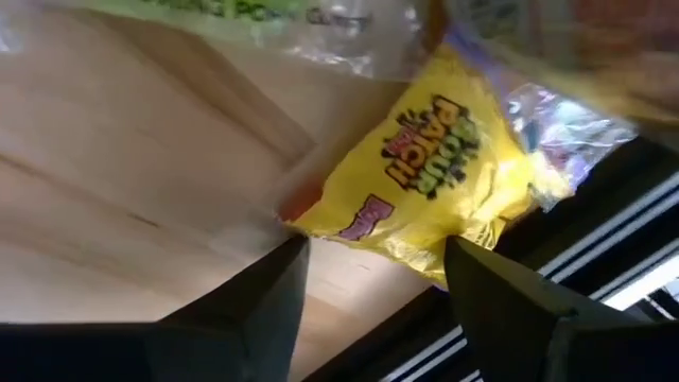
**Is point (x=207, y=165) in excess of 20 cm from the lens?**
no

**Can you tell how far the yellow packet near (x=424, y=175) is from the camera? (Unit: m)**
approx. 0.09 m

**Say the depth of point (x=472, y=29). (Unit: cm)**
approx. 7 cm

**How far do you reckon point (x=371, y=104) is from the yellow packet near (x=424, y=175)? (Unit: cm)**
approx. 2 cm

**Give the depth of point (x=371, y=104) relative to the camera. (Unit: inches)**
approx. 3 in

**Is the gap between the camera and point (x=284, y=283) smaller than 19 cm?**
yes

